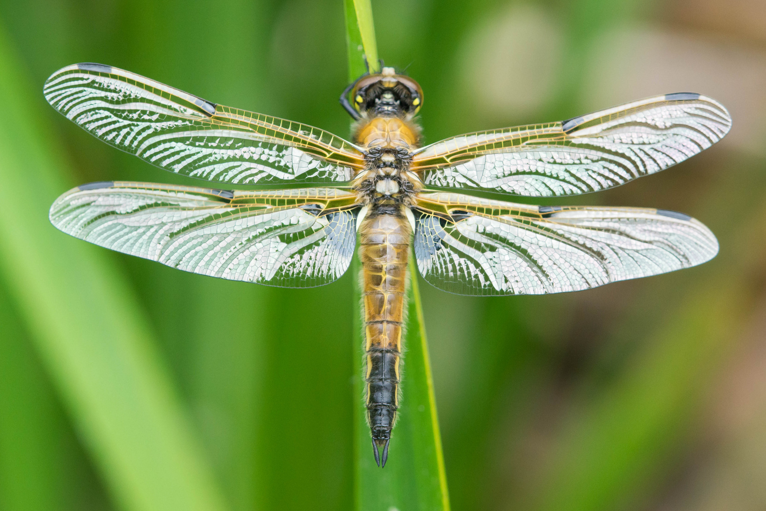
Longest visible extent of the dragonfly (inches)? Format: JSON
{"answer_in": 2.8}

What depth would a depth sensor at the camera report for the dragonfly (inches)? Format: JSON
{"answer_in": 3.0}

